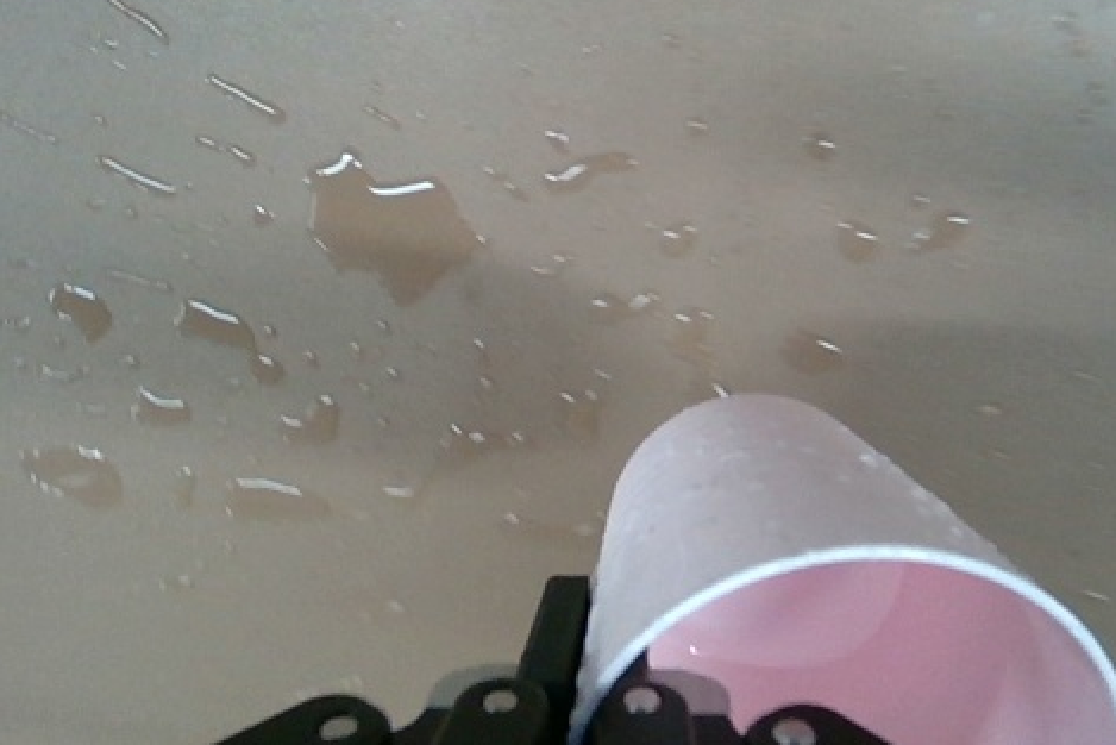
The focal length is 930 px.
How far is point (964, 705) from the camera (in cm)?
17.0
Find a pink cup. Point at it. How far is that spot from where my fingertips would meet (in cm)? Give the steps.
Where the fingertips would meet: pixel (594, 666), depth ≈ 16.4 cm
Pink cup: pixel (779, 562), depth ≈ 12.4 cm
Ahead = object depth − fingertip depth = 12.4 − 16.4 = -4.0 cm
Right of the fingertips ≈ 2.7 cm
Down from the fingertips ≈ -2.9 cm
Distance = √(ahead² + right² + down²) = √((-4.0)² + 2.7² + (-2.9)²) = 5.6 cm
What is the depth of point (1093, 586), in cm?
31.5
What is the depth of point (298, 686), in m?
0.340
